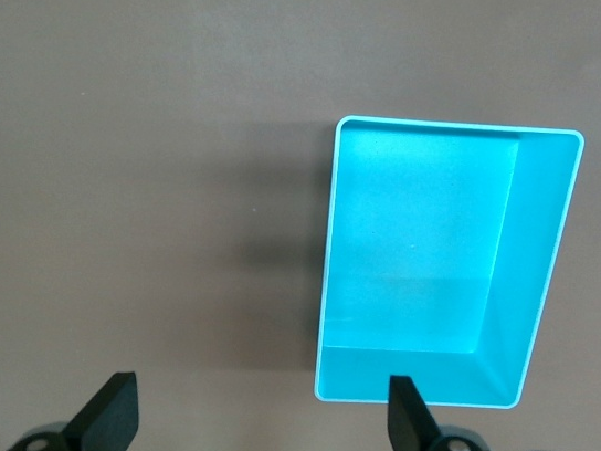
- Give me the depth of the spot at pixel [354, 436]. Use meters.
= 0.625
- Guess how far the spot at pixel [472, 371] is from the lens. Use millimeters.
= 554
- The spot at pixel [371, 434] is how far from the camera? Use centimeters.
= 62.6
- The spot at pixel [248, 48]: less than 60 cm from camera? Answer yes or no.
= yes
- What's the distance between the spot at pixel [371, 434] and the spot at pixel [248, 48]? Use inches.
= 21.8
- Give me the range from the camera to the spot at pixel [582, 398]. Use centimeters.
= 61.4
